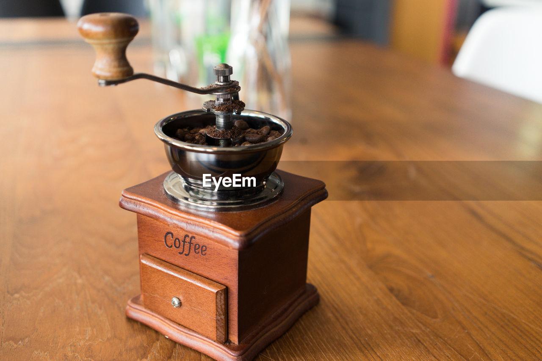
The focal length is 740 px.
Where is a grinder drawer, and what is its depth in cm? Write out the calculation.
Pixel: (187, 294)
Opposite edges: (141, 268), (225, 326)
Size in pixels = √((225 − 141)² + (326 − 268)²) = 102 px
Actual size ≈ 6.6 cm
Distance from the camera = focal length × actual size / size in pixels = 740 × 6.6 / 102 = 47.9 cm
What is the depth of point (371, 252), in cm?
60.3
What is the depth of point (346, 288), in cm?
55.3
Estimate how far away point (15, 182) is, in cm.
71.4
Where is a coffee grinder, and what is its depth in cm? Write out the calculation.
Pixel: (218, 224)
Opposite edges: (134, 18), (259, 351)
Size in pixels = √((259 − 134)² + (351 − 18)²) = 356 px
Actual size ≈ 22.7 cm
Distance from the camera = focal length × actual size / size in pixels = 740 × 22.7 / 356 = 47.2 cm
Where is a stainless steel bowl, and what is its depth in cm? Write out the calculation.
Pixel: (222, 163)
Opposite edges: (167, 158), (276, 165)
Size in pixels = √((276 − 167)² + (165 − 158)²) = 109 px
Actual size ≈ 6.8 cm
Distance from the camera = focal length × actual size / size in pixels = 740 × 6.8 / 109 = 46.2 cm
